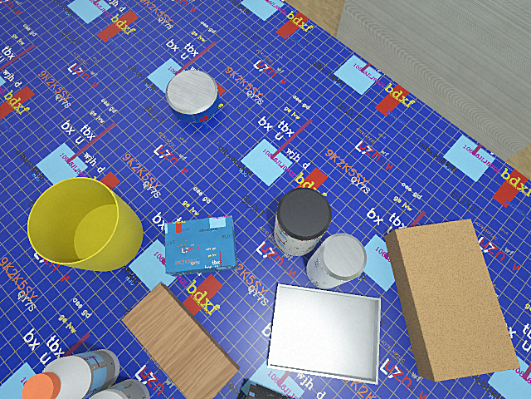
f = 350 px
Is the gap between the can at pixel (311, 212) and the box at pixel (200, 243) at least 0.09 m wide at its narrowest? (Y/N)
N
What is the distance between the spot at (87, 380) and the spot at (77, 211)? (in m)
0.24
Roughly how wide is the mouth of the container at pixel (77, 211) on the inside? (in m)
0.11
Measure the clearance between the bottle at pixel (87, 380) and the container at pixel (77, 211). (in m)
0.10
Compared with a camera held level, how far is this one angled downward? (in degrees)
72
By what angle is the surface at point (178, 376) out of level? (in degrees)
0
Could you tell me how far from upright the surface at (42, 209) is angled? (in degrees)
0
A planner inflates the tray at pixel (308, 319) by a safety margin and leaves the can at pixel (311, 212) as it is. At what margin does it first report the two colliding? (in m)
0.04
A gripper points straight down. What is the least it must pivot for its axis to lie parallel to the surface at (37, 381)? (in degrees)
90
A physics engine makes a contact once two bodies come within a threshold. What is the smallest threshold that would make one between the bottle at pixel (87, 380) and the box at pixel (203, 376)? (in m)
0.04
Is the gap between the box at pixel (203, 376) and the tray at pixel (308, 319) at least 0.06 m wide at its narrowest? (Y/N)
N
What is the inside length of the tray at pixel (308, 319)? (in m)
0.14
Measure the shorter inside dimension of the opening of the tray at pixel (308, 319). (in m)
0.10
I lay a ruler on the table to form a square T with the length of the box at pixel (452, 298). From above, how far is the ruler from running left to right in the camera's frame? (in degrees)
8
